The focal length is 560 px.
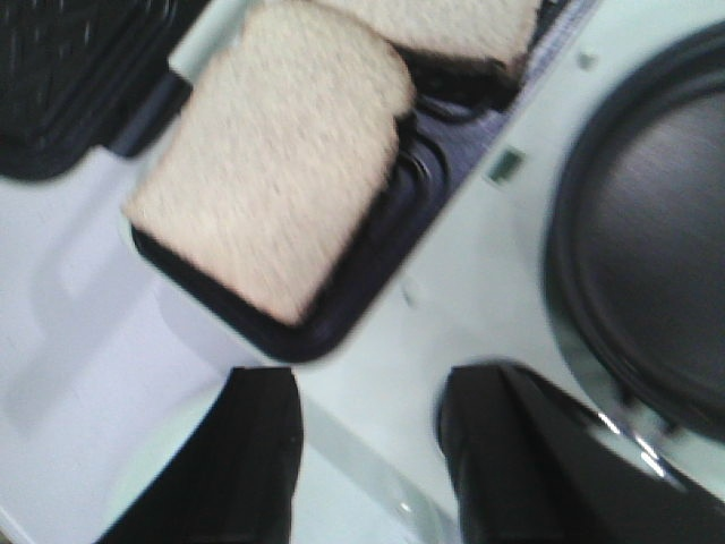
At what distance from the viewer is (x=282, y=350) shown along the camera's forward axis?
251 mm

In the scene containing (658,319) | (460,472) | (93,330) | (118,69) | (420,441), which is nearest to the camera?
(460,472)

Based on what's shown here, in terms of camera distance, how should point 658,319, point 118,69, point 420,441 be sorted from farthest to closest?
point 118,69, point 420,441, point 658,319

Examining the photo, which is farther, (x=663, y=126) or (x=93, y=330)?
(x=93, y=330)

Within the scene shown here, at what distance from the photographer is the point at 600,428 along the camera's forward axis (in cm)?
21.1

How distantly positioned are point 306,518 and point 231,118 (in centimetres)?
20.3

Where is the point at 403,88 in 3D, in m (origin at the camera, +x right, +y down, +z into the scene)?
(0.019, -0.074, 0.243)

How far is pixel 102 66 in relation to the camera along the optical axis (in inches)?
10.31

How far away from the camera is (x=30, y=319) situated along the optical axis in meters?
0.358

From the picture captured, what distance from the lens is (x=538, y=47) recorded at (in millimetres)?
243

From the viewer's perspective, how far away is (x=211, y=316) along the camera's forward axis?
26.5 centimetres

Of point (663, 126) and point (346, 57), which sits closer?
point (663, 126)

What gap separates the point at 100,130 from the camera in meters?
0.275

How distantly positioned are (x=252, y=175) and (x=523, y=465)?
0.203m

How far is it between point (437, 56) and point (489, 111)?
0.108 ft

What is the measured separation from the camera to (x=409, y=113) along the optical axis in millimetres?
250

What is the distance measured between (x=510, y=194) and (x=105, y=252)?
0.253 meters

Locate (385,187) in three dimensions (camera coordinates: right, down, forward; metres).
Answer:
(0.012, -0.032, 0.254)

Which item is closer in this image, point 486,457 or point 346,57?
point 486,457

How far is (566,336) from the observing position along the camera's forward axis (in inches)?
8.67

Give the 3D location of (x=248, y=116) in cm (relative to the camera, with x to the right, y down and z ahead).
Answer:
(-5.1, -6.6, 25.9)

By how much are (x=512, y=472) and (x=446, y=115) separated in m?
0.195

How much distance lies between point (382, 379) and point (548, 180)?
10.8 cm
